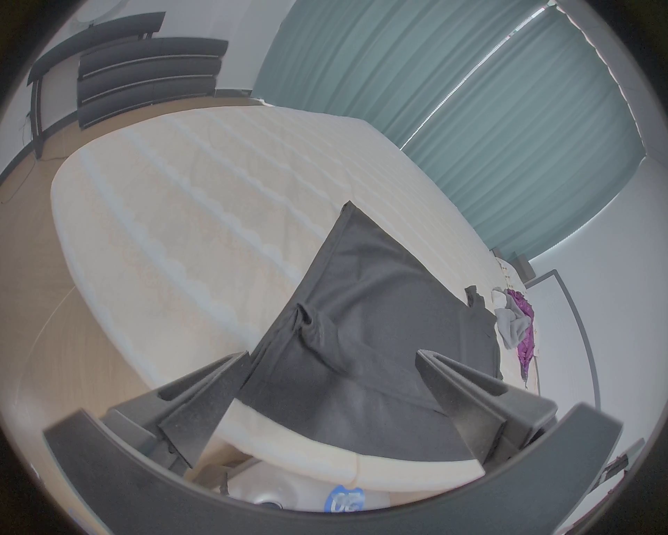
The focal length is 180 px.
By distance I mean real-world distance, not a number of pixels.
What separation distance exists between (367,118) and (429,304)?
5.308 feet

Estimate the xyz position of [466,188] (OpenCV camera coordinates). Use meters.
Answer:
(1.121, -0.660, 1.233)

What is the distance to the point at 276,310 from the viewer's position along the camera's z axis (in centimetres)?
15.9

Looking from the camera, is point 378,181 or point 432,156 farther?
point 432,156

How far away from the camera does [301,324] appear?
0.525 feet

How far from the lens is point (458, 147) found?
1.071 metres

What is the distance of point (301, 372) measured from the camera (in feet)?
0.453

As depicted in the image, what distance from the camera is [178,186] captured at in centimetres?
15.6

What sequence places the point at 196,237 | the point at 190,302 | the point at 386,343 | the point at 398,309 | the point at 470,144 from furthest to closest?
the point at 470,144 > the point at 398,309 > the point at 386,343 > the point at 196,237 > the point at 190,302

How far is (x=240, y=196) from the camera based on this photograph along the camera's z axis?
0.651ft

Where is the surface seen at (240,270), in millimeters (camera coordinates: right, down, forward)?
(-88, 3, 158)

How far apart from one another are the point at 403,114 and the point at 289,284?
64.53 inches

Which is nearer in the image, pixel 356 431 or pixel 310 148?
pixel 356 431

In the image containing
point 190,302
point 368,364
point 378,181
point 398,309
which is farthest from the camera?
point 378,181

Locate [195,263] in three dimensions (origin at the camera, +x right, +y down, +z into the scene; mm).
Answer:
(-124, -3, 137)

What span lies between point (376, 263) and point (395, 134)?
1.520 meters

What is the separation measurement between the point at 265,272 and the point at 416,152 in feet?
5.288

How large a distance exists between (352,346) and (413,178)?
827mm

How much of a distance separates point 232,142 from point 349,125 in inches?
26.81

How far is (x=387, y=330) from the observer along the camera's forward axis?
0.208 meters

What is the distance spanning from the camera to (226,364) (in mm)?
73

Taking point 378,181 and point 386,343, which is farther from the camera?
point 378,181

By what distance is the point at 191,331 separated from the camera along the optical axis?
0.377 ft
